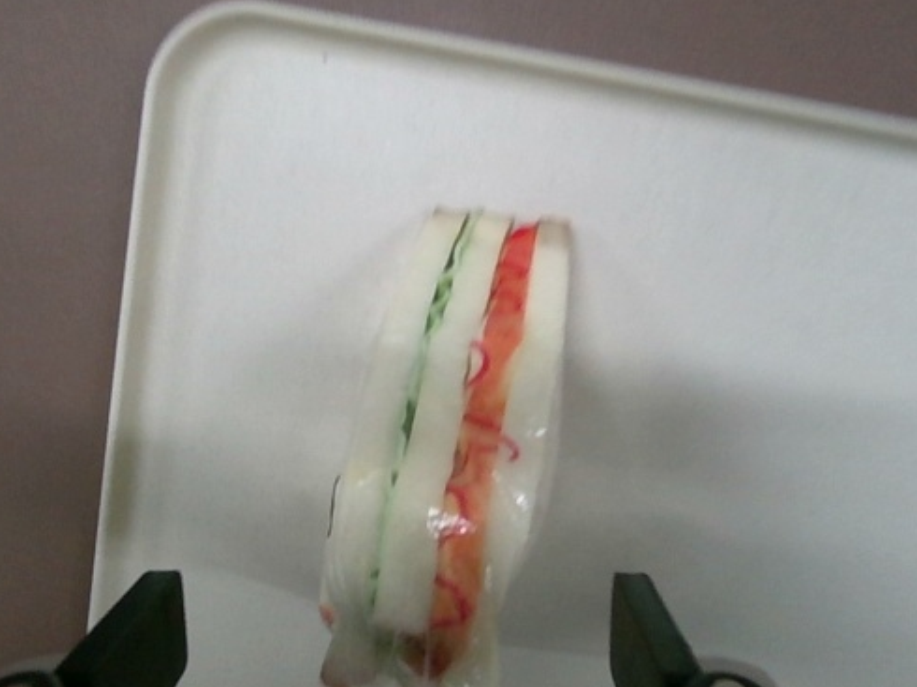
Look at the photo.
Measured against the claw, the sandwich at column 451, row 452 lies right.
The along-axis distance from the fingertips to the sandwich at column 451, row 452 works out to 2.1 centimetres.
